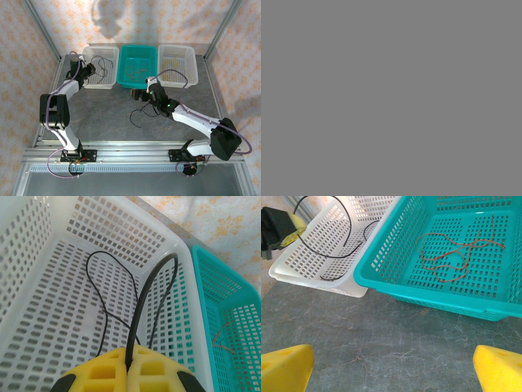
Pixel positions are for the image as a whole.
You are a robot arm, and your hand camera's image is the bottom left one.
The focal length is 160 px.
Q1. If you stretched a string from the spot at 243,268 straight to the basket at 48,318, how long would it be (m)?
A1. around 0.480 metres

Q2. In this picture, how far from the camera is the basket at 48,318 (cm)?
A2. around 21.4 centimetres

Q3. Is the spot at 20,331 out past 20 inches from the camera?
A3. no

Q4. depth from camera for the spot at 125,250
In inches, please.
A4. around 12.4 inches

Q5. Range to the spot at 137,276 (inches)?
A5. around 13.6 inches

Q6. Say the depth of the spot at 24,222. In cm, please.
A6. around 16.9 centimetres

